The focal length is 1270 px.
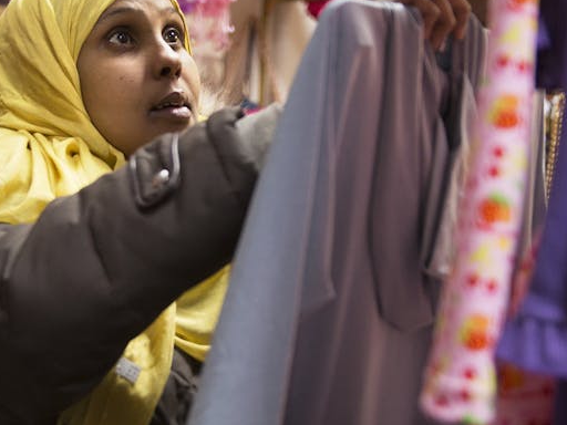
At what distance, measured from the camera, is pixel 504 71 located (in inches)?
31.6

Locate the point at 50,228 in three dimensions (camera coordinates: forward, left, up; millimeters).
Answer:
(1058, 196, -14)

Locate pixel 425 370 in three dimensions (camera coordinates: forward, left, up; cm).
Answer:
(105, -11, -13)

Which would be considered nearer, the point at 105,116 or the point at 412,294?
the point at 412,294

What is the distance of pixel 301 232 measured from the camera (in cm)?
87

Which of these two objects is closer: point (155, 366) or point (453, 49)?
point (453, 49)

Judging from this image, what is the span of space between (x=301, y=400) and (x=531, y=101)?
0.31 metres

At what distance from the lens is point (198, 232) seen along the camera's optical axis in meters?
0.99

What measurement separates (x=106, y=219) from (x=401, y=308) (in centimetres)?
24

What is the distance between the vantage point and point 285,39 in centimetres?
402

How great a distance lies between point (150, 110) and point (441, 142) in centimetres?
59

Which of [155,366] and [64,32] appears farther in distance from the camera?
[64,32]

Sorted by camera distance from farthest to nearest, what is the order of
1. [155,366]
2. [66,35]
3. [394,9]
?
1. [66,35]
2. [155,366]
3. [394,9]

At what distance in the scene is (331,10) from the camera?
931 mm

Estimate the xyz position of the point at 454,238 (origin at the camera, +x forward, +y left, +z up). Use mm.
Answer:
(995, -130, -20)

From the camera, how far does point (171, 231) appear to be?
99cm

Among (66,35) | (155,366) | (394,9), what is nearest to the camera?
(394,9)

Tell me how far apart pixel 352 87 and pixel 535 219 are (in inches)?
15.0

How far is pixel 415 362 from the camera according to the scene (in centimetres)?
103

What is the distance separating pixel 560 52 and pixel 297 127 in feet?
0.59

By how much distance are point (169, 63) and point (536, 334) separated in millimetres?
830

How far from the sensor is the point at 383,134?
3.21 feet

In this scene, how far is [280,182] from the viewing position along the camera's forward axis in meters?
0.88
